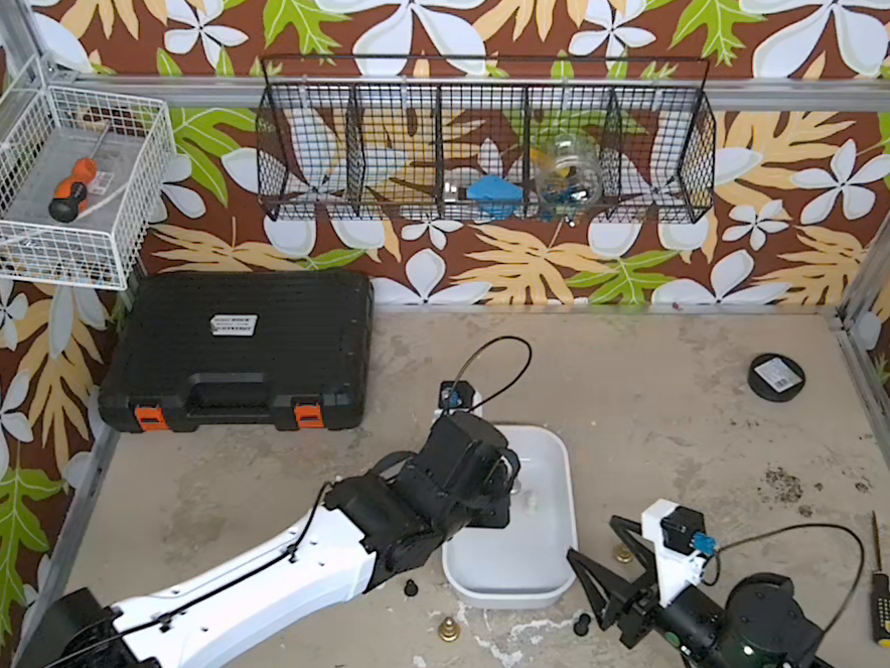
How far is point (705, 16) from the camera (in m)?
0.890
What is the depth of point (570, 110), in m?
0.954
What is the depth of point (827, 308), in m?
1.284
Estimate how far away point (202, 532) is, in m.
0.979
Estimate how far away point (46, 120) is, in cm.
92.5
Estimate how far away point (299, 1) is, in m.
0.877
